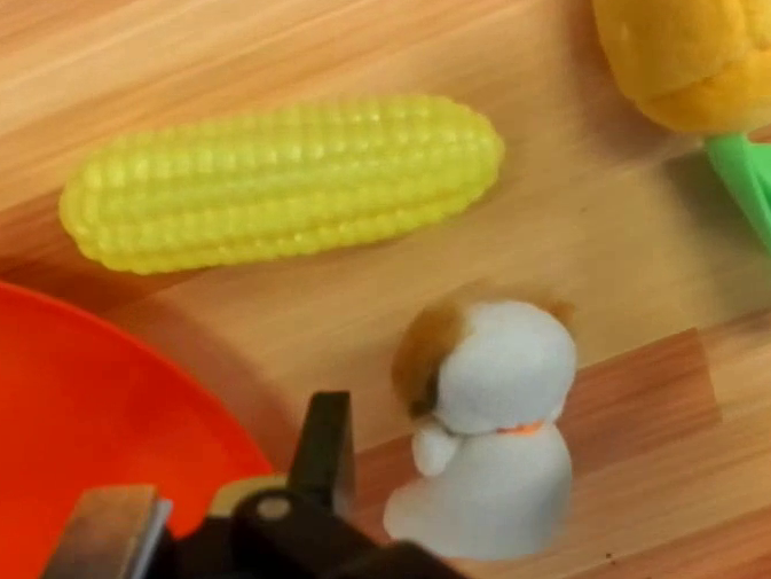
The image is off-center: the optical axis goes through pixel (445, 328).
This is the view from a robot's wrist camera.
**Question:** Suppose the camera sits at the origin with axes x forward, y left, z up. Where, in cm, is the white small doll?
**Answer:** (18.4, -0.9, -0.9)

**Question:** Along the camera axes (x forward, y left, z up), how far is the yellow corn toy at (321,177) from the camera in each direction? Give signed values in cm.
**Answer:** (17.0, 2.4, 3.0)

